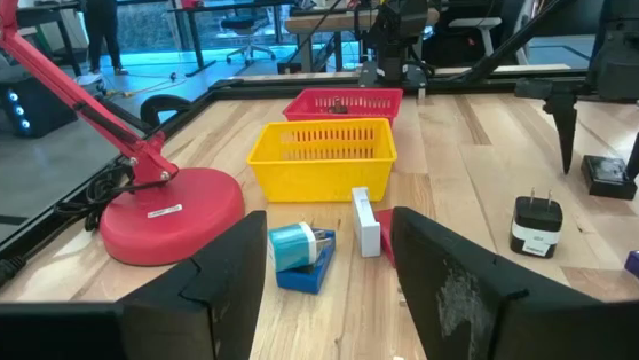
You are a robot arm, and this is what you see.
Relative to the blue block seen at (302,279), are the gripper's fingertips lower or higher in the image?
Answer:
higher
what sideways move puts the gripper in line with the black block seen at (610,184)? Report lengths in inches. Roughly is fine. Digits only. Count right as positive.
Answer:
12
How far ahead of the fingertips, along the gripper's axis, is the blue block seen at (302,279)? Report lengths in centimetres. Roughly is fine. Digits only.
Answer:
14
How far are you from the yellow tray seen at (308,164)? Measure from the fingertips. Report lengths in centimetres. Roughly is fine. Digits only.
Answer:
26
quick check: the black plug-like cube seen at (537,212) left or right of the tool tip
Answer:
right
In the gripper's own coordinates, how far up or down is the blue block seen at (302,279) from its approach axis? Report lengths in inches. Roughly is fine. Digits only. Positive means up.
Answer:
-5
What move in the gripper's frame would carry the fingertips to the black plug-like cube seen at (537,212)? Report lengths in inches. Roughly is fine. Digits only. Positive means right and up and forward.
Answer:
7, -3, 7
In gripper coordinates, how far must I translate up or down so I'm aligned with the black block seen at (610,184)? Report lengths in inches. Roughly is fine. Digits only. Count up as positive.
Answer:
-4
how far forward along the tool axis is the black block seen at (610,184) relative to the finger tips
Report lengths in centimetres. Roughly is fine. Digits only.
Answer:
23
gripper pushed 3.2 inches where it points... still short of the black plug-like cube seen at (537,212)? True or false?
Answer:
true
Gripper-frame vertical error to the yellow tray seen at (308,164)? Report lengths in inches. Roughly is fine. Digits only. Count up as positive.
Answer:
-3
